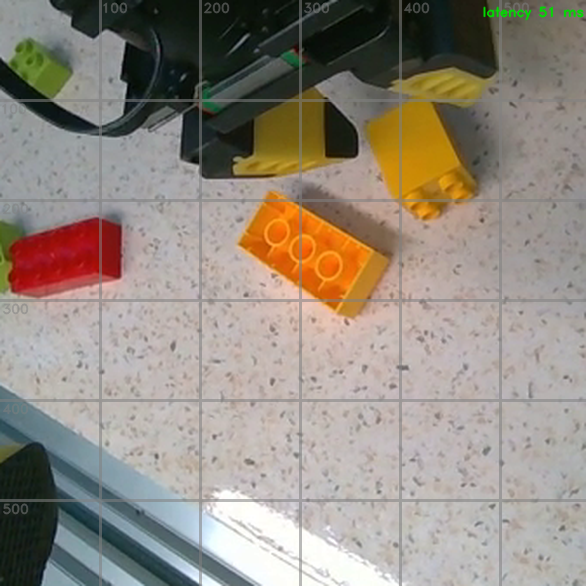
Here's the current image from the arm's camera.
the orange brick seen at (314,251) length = 2.6 inches
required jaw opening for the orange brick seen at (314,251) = 1.2 inches
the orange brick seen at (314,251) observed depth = 11.9 inches
